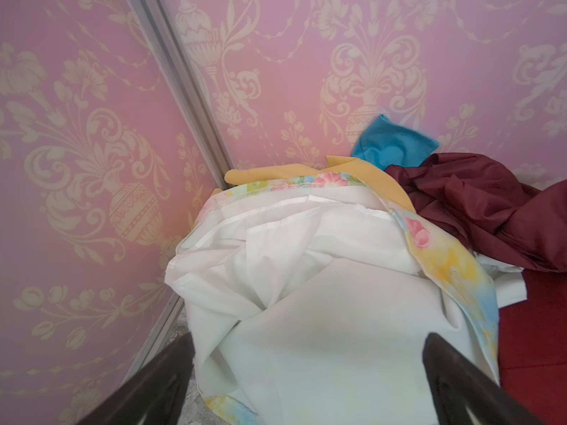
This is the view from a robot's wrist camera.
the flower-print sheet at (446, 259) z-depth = 24 centimeters
